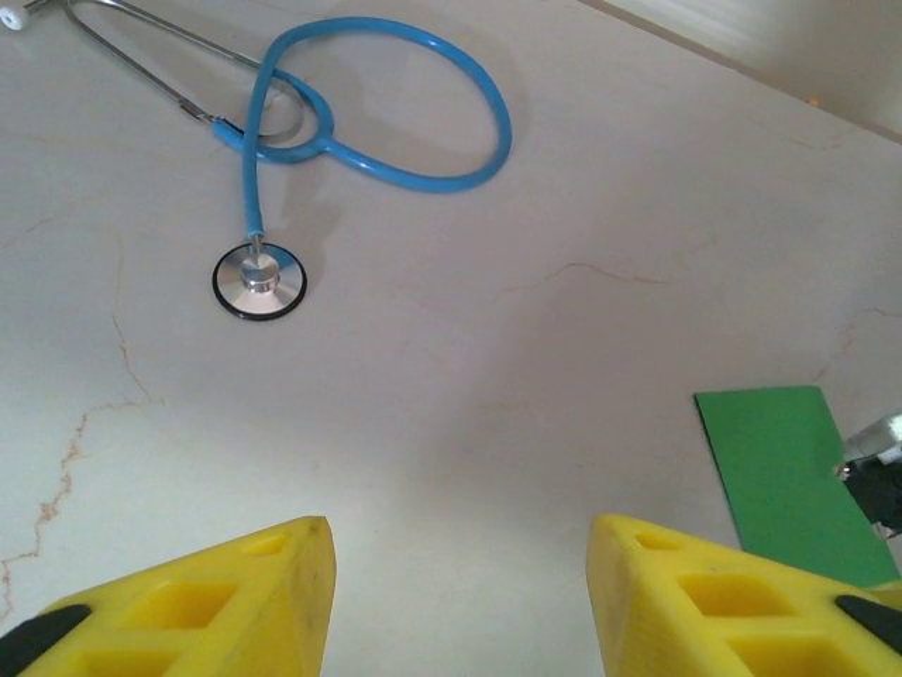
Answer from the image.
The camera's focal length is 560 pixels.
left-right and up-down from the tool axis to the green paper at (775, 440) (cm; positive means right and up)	19.4, -12.9
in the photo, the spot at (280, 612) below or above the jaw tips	below
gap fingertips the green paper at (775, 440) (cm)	31.1
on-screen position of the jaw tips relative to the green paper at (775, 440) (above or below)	below
